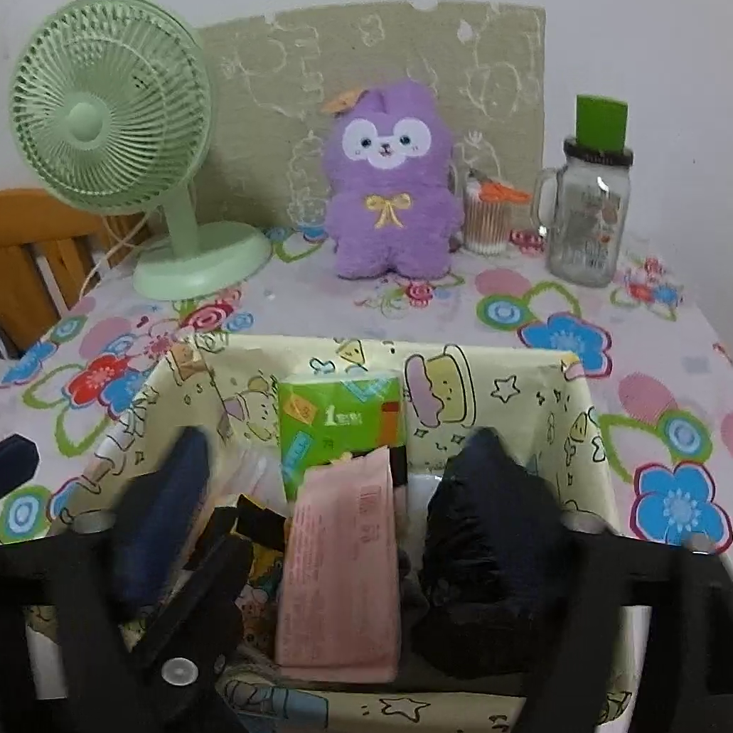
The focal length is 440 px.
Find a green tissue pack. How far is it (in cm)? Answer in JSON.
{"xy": [333, 417], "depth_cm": 17.9}
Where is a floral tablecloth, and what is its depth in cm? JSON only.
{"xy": [682, 403], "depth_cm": 25.3}
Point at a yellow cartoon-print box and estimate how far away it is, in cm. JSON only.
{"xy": [589, 439], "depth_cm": 13.9}
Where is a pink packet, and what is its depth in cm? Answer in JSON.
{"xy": [344, 574], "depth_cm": 13.2}
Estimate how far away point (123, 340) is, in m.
0.397
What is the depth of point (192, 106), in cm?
32.2
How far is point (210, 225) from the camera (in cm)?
55.0
